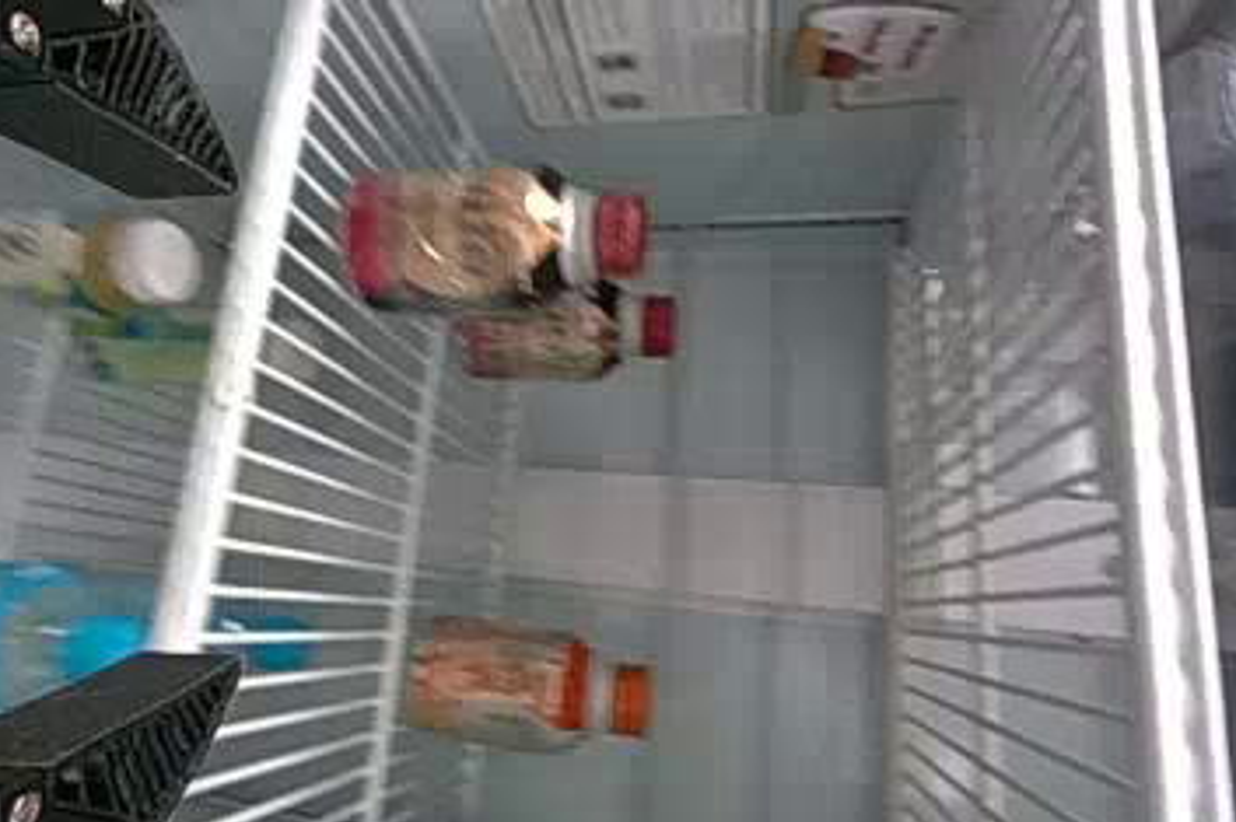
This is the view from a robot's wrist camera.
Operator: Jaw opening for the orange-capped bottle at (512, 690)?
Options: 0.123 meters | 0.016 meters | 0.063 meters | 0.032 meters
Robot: 0.063 meters
